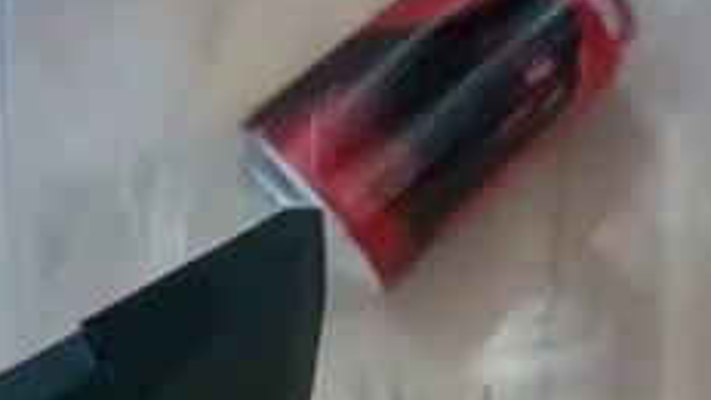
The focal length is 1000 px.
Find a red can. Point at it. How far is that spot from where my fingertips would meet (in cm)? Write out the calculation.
Where the fingertips would meet: at (584, 260), depth: about 11.0 cm
Red can: at (410, 118), depth: about 27.2 cm
Ahead = object depth - fingertip depth = 27.2 - 11.0 = 16.2 cm
Right of the fingertips: about -3.2 cm
Down from the fingertips: about -1.0 cm
Distance = sqrt(ahead^2 + right^2 + down^2) = sqrt(16.2^2 + (-3.2)^2 + (-1.0)^2) = 16.5 cm
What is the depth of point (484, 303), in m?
0.30
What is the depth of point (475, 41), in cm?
28.3
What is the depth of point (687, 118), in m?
0.33
